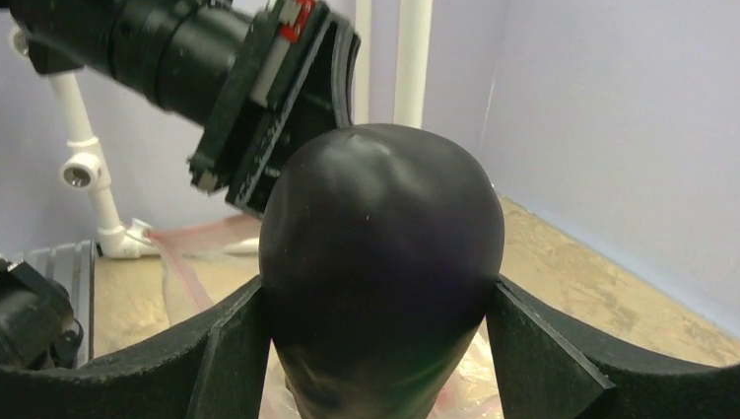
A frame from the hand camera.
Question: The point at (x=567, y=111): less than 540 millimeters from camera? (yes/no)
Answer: no

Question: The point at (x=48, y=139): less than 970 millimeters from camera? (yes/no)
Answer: yes

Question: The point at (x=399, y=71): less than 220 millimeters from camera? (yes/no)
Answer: no

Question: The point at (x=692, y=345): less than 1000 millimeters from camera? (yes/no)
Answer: yes

